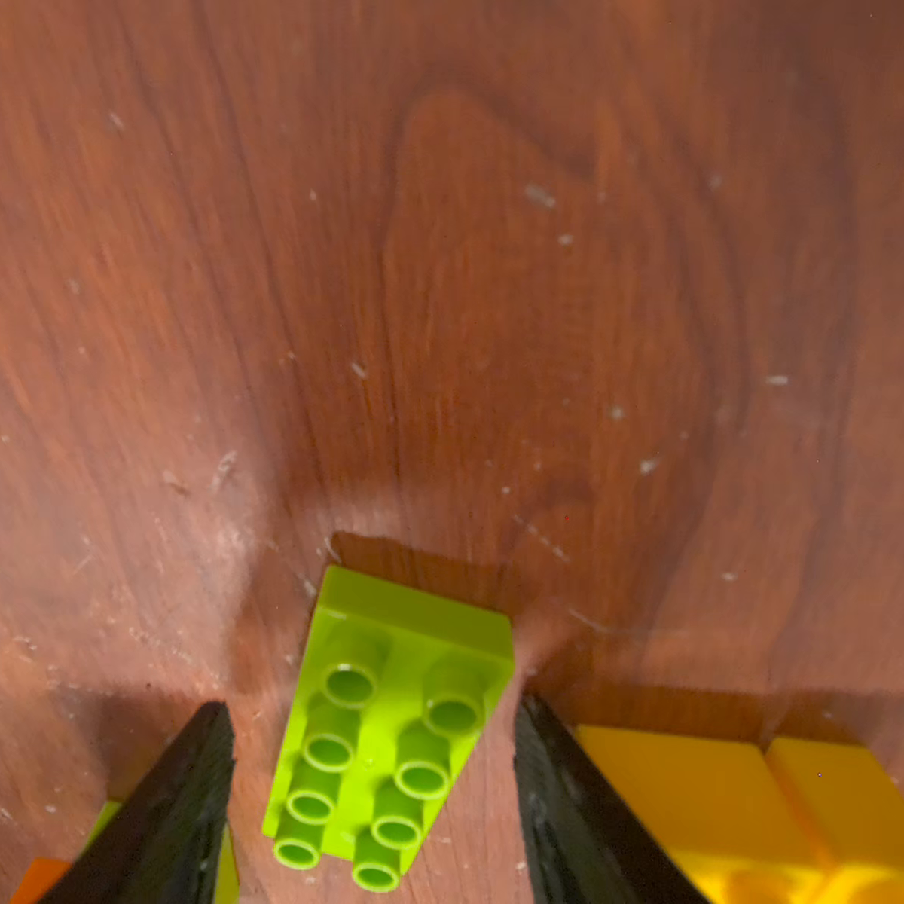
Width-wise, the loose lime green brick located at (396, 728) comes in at 3.0 centimetres.
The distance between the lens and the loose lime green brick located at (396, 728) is 8.3 centimetres.
